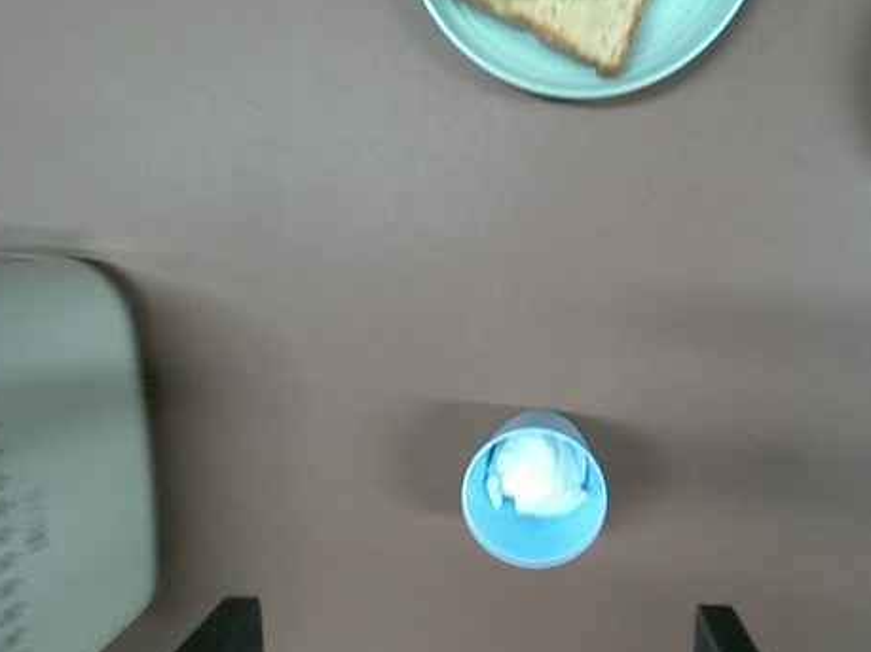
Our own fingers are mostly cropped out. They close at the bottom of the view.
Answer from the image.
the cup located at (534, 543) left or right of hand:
right
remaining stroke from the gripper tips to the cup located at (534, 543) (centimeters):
24.9
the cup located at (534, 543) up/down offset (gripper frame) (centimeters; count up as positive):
-6.0
